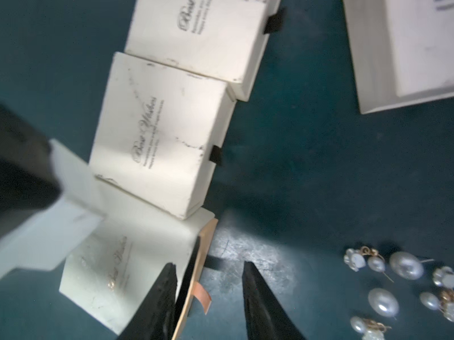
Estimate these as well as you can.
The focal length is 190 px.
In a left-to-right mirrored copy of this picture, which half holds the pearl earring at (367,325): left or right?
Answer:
Left.
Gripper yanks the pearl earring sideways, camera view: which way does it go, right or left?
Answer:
Left.
